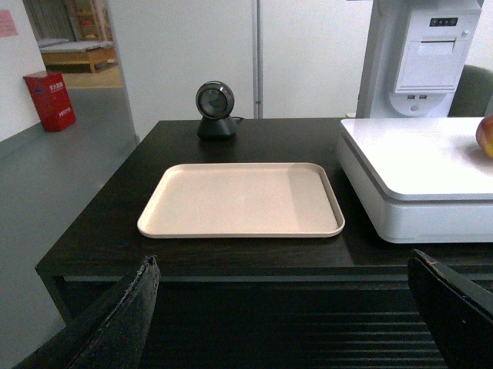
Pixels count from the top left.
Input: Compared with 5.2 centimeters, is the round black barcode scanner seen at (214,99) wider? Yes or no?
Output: yes
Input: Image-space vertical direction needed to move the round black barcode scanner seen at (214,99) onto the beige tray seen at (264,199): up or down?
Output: down
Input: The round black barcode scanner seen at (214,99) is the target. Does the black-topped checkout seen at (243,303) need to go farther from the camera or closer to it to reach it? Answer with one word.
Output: farther
